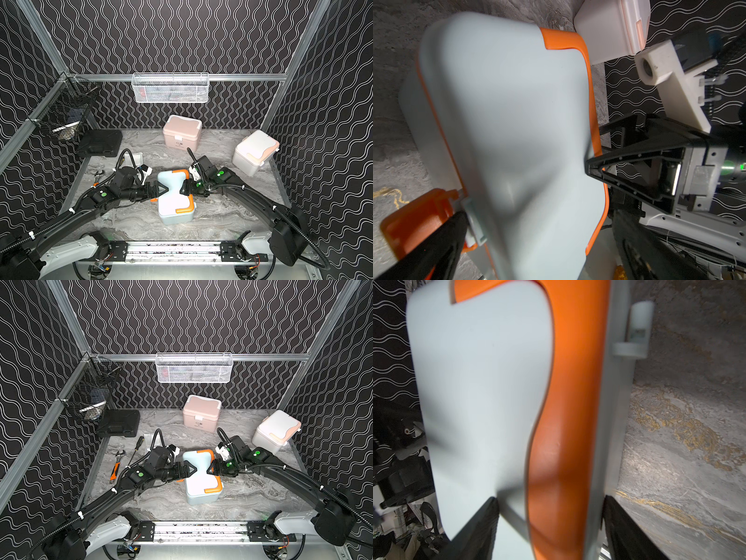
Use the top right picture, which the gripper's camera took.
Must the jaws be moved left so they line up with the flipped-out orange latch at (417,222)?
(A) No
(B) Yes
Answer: (B)
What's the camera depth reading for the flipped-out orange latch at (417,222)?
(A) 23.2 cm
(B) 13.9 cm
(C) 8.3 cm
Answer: (C)
